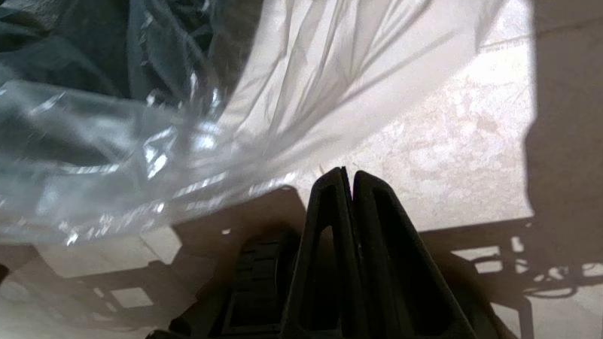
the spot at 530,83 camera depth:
45.3 cm
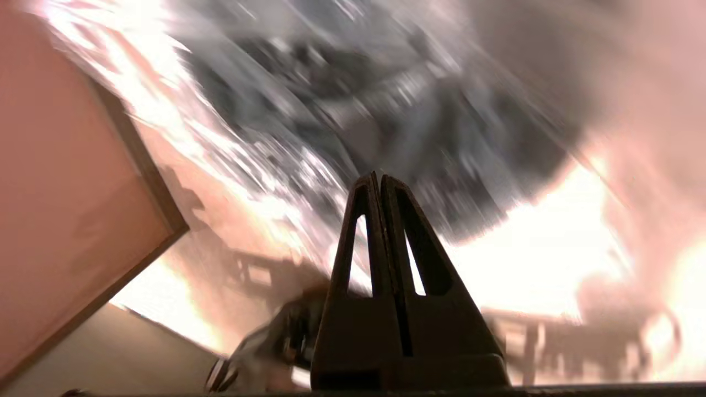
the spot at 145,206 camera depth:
79.5 cm
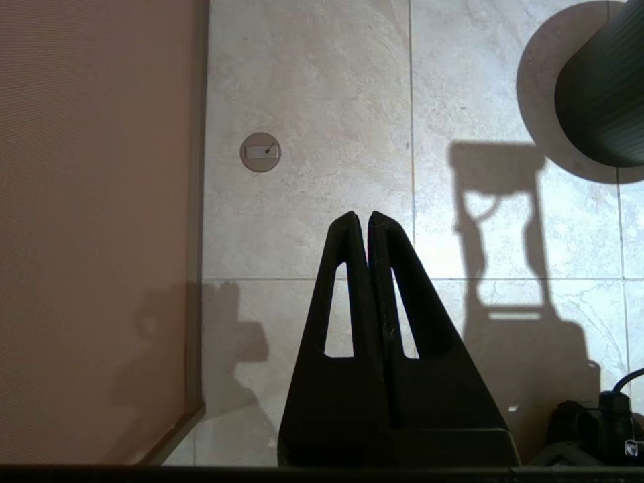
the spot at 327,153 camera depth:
64.2 cm
